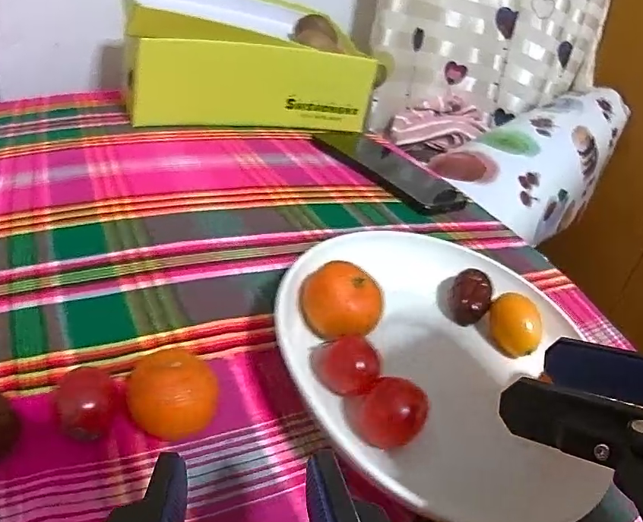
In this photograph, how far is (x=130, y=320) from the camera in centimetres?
21.5

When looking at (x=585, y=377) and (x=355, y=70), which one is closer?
(x=585, y=377)

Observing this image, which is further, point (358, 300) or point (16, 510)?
point (358, 300)

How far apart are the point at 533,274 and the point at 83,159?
0.39 metres

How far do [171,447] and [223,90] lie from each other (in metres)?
0.39

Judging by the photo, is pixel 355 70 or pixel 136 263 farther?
pixel 355 70

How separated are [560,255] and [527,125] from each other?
45.9 centimetres

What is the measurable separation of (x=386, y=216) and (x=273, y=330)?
176mm

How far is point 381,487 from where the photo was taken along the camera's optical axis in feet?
0.47

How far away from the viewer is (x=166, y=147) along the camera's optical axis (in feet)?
1.33

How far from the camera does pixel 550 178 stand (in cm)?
62.3

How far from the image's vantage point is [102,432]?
0.15m

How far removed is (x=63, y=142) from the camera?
0.38 m

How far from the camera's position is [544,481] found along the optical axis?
189 millimetres

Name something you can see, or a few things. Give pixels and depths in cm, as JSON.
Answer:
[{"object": "plaid tablecloth", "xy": [33, 253], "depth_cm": 24.1}]

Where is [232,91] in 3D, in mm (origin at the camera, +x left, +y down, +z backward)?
(86, -180, -462)

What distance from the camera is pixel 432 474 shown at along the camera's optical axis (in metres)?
0.18

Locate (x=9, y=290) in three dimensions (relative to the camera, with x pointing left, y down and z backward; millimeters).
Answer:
(166, 10, -211)
